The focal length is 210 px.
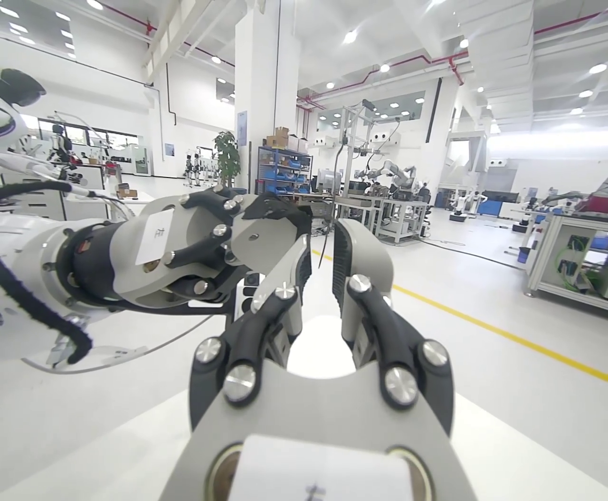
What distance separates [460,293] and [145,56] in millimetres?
8788

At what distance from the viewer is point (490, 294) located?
7.527 feet

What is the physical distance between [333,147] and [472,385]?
19.378 feet

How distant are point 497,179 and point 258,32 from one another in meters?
6.980

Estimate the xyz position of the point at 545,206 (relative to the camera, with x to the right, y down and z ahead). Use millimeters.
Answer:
(3923, -487, 3728)

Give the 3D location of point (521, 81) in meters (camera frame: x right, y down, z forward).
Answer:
(4.145, -3.176, 4.401)

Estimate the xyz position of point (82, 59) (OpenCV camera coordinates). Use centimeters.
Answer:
(-546.7, -400.0, 477.2)

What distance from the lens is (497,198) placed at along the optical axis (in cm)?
621.2

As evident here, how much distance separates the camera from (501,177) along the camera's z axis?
6.120 m

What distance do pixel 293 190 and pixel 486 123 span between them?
19.674 ft

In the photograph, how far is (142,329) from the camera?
4.366 ft

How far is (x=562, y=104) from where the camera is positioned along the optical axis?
5.108m

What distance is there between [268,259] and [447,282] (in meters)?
2.838

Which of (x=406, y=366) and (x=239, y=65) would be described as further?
(x=239, y=65)

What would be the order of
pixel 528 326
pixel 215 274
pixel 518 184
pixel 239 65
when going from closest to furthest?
pixel 215 274, pixel 528 326, pixel 239 65, pixel 518 184

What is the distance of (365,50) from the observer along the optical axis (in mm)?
4880

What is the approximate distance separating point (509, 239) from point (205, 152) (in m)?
7.923

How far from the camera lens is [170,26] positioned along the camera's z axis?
15.896ft

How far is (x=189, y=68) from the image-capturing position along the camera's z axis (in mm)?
5762

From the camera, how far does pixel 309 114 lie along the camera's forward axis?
21.868 ft

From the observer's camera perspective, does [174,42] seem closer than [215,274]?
No

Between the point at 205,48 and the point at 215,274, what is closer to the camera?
the point at 215,274

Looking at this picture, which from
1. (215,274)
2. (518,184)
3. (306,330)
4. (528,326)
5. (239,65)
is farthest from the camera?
(518,184)
